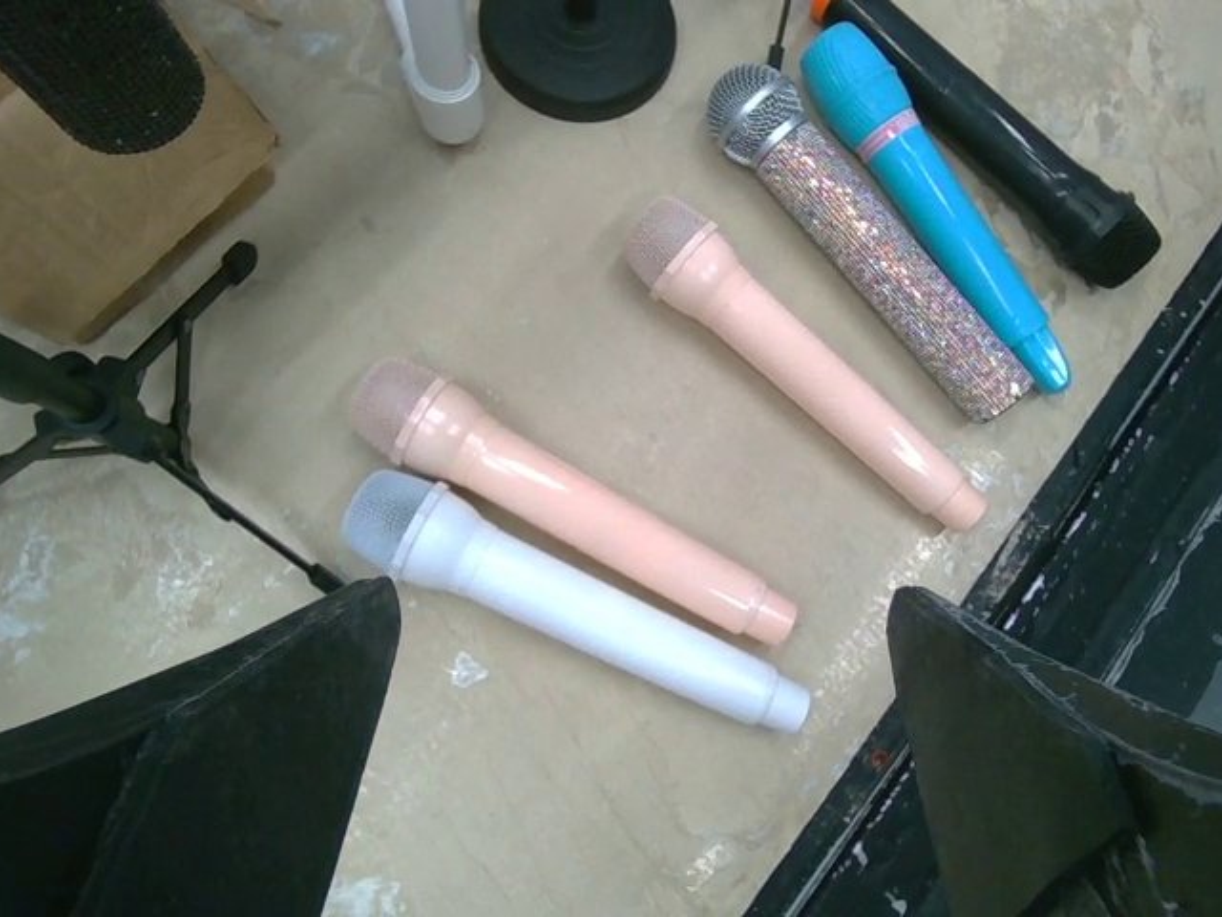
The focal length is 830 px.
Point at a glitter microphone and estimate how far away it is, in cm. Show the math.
Location: (764, 132)
Endpoints: (723, 75), (998, 413)
Size in pixels = √((998 − 723)² + (413 − 75)²) = 436 px
Real size ≈ 22.8 cm
Depth = focal length × real size / size in pixels = 830 × 22.8 / 436 = 43.4 cm
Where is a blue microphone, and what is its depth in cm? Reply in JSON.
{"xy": [854, 85], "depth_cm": 44.3}
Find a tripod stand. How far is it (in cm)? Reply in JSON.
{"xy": [84, 392], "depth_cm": 30.0}
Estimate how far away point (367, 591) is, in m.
0.134
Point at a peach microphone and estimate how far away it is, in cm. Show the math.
Location: (421, 419)
Endpoints: (360, 388), (790, 627)
Size in pixels = √((790 − 360)² + (627 − 388)²) = 492 px
Real size ≈ 23.0 cm
Depth = focal length × real size / size in pixels = 830 × 23.0 / 492 = 38.8 cm
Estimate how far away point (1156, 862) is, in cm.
6.6
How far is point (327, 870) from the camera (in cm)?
11.8
